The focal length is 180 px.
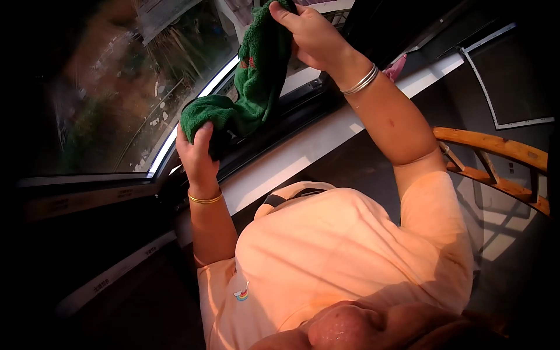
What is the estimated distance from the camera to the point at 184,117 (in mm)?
214

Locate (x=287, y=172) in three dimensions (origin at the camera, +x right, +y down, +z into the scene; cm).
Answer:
(0.3, -1.2, 51.1)

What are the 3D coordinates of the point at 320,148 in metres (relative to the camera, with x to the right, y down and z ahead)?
(0.097, -0.081, 0.517)

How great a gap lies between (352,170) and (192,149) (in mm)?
2309

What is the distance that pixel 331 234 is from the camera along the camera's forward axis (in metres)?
0.23

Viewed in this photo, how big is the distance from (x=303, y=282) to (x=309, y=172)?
2201mm

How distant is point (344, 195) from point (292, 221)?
0.09 meters

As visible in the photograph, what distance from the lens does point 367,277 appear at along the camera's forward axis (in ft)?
0.54

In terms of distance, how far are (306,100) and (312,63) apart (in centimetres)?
22.6

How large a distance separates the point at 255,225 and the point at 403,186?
26.0 centimetres

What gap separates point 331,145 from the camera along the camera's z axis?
0.52 meters

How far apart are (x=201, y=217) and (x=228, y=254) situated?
3.72 inches

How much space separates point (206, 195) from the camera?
266 mm

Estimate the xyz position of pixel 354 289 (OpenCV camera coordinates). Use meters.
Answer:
(0.073, 0.123, 0.156)

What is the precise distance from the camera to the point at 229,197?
0.49m

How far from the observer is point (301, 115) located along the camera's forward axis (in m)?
0.46

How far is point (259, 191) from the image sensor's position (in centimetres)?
51.1

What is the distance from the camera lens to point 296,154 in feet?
1.67
